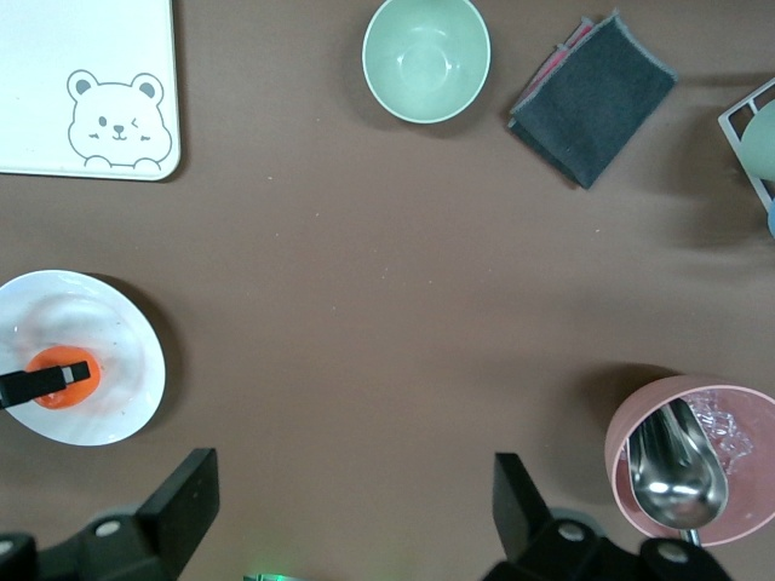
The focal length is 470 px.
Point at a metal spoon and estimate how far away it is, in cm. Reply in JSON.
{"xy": [676, 472], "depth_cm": 51.8}
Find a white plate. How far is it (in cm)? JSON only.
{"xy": [50, 308], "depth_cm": 56.4}
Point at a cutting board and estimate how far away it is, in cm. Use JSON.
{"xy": [87, 65], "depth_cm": 49.8}
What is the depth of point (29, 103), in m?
0.51
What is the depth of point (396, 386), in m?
0.58
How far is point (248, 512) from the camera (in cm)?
64.0
